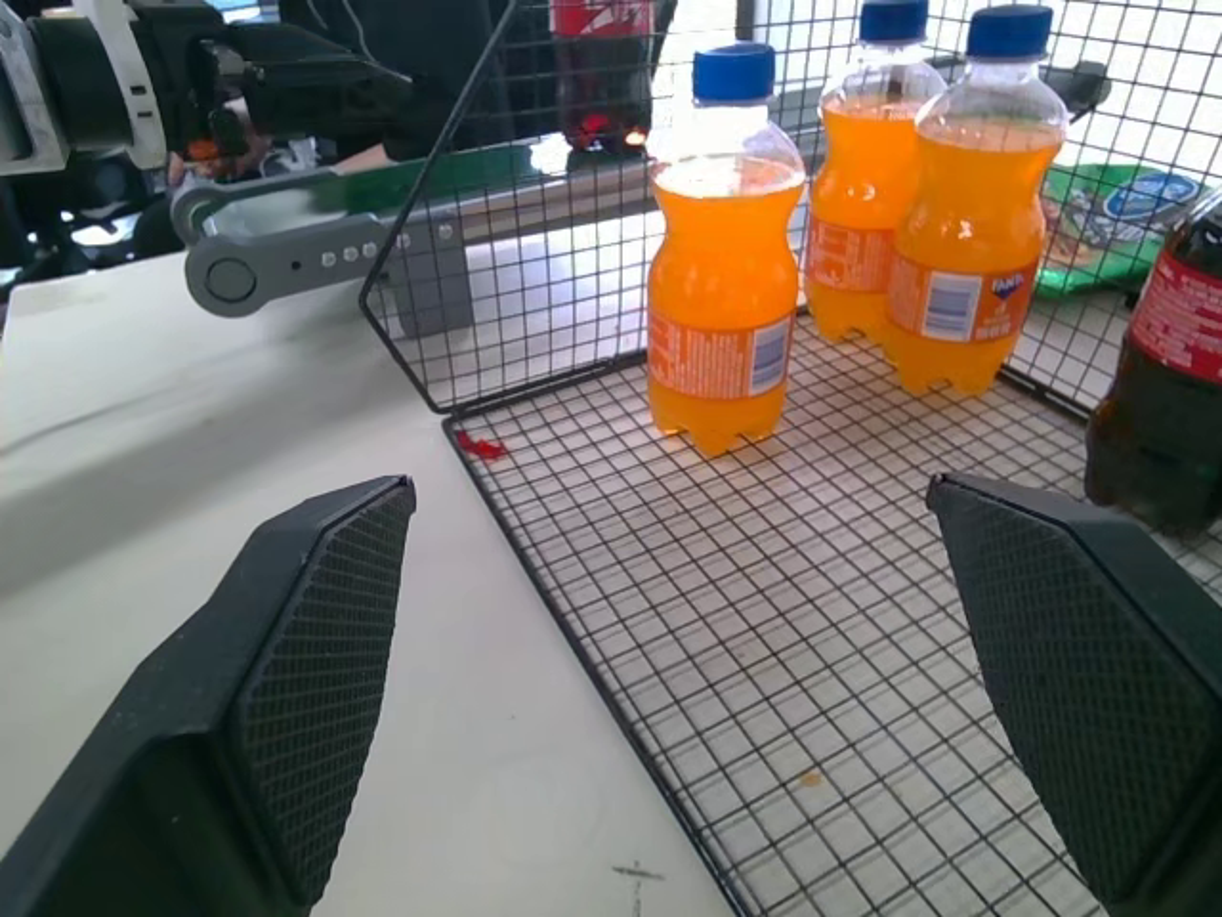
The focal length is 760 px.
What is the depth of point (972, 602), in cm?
9.3
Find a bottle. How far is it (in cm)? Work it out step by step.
Pixel: (728, 180)
Edges: (727, 48), (727, 449)
Size in pixels = 449 − 48 = 401 px
Physical size ≈ 15.9 cm
Depth = focal length × physical size ÷ size in pixels = 760 × 15.9 ÷ 401 = 30.1 cm
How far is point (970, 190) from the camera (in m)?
0.312
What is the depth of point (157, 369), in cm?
43.6
